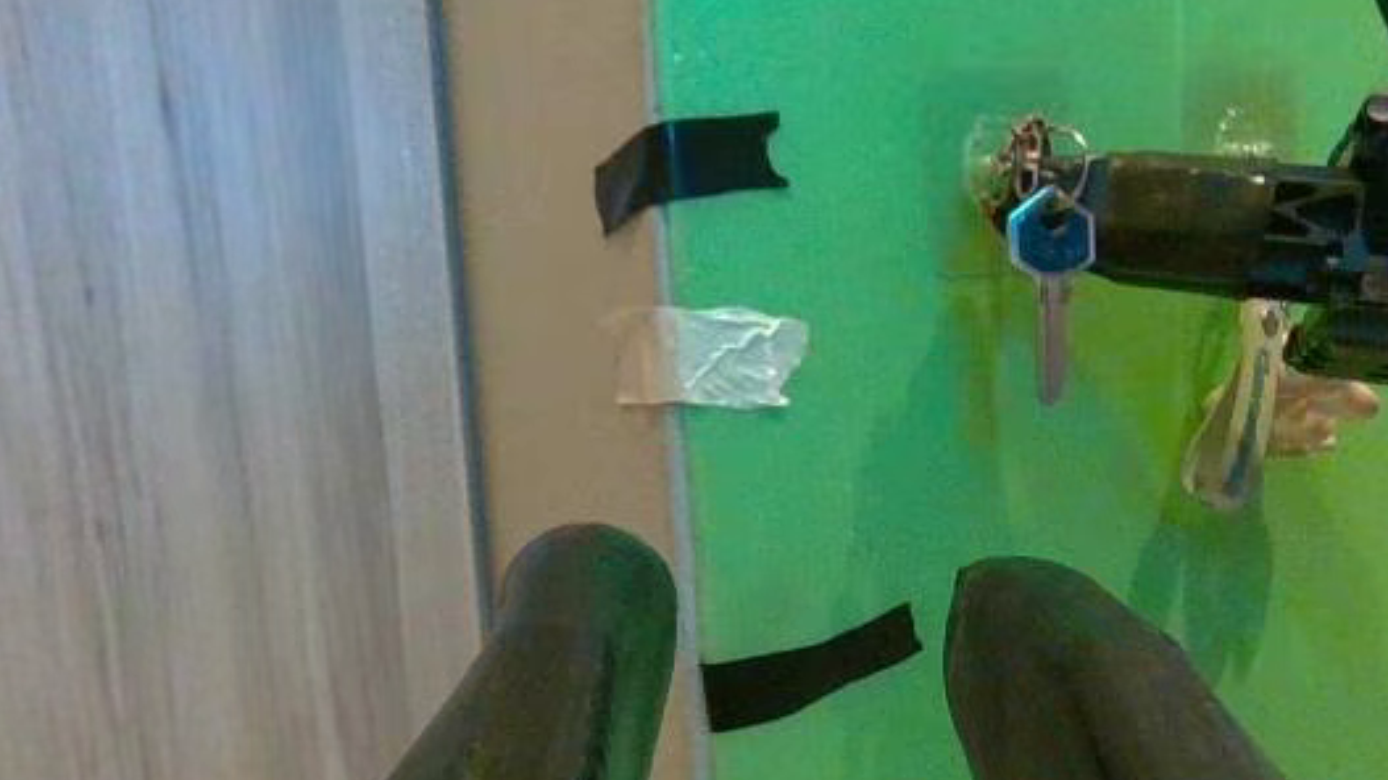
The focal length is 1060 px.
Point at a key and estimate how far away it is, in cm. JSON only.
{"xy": [1052, 230], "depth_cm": 22.4}
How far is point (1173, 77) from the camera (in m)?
0.252
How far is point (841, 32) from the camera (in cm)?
21.4
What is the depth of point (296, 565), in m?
0.333
